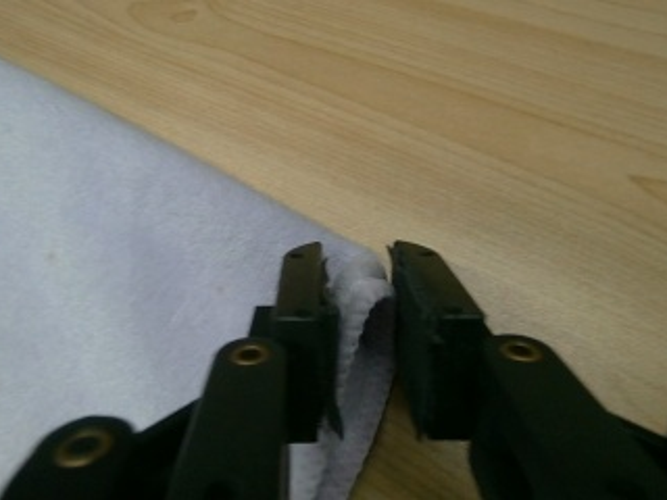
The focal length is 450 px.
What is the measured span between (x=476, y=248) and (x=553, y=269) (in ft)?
0.065

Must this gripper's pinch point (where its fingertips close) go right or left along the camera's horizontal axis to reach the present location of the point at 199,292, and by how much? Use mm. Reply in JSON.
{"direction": "left", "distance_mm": 35}

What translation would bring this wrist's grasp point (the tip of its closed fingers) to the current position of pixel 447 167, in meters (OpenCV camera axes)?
(0.028, -0.030, 0.020)

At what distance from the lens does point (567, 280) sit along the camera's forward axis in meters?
0.117

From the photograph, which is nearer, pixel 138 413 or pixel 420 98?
pixel 138 413

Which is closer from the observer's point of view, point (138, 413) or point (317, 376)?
point (317, 376)

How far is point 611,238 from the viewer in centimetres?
12.1

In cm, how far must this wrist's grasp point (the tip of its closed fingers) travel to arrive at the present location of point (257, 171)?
4.7

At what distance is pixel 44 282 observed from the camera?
4.30 inches

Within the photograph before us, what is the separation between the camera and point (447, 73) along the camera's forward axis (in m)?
0.147

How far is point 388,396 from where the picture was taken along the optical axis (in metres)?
0.087

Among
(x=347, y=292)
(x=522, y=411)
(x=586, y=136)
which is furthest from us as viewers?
(x=586, y=136)

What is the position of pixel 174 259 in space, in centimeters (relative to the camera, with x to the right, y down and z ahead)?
(-3.8, 0.2, 10.6)

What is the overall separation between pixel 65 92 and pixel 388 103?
0.109 metres

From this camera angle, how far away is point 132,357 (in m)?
0.095

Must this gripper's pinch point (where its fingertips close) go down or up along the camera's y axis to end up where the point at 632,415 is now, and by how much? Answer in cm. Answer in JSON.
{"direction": "down", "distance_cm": 3.1}

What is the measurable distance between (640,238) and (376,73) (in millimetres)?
91

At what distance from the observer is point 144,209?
116 mm

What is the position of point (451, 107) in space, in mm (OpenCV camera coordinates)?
(36, -44, 141)

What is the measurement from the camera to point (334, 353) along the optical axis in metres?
0.079

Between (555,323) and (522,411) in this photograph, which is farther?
(555,323)

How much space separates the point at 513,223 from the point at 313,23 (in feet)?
0.325

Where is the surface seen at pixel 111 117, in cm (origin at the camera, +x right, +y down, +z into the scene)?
(-7.0, -4.2, 14.0)

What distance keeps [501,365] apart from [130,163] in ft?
0.358

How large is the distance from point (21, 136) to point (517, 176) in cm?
15.4

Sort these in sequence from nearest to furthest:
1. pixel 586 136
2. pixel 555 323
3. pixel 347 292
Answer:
pixel 347 292
pixel 555 323
pixel 586 136

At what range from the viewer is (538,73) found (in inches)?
5.70
